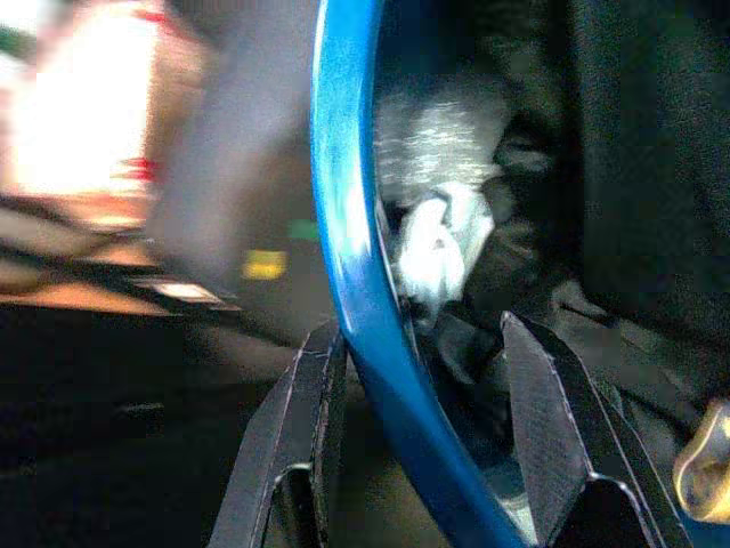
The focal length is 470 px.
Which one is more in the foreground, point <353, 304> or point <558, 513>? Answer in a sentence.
Checking point <353, 304> against point <558, 513>, the one with less depth is point <558, 513>.

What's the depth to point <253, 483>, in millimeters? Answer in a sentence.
From the look of it, point <253, 483> is 66mm from the camera.

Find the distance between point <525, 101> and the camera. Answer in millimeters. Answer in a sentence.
Looking through the camera, point <525, 101> is about 211mm away.

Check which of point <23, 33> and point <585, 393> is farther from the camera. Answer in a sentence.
Comparing point <585, 393> and point <23, 33>, the more distant object is point <23, 33>.

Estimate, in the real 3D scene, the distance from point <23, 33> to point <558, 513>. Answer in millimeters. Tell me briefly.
Straight-line distance, point <23, 33> to point <558, 513>: 1050mm.

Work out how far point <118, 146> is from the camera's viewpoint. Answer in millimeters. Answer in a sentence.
The picture puts point <118, 146> at a depth of 705mm.

